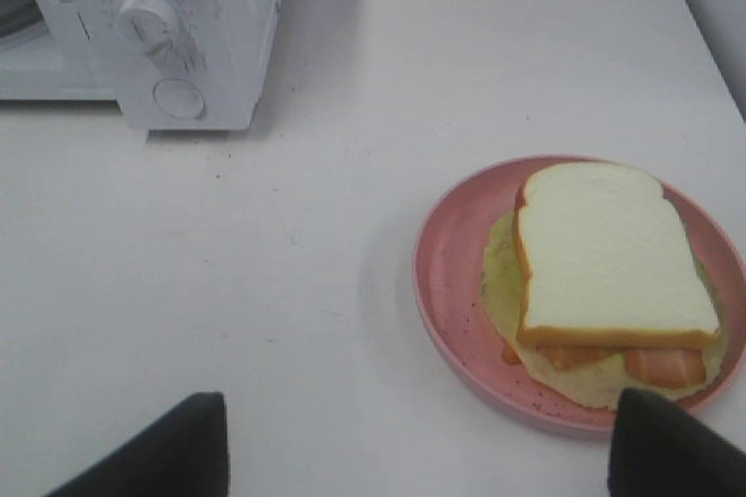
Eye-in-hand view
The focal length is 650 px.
Input: Determine the left-right offset of the sandwich at pixel 608,261 from the fingertips. (Unit: millimeters) No need to be exact.
Output: right 117
Input: Is the arm lined up on the round pink plate at pixel 450,314, give or take 50 mm? Return a boolean.
Output: false
Input: The round pink plate at pixel 450,314: still ahead of the fingertips after they advance 100 mm in the direction they face? Return a boolean.
Output: true
Input: how far is the sandwich at pixel 608,261 in front of gripper along the direction its pointing
(Unit: millimeters) No need to be exact. Leave out the unit.
Output: 257
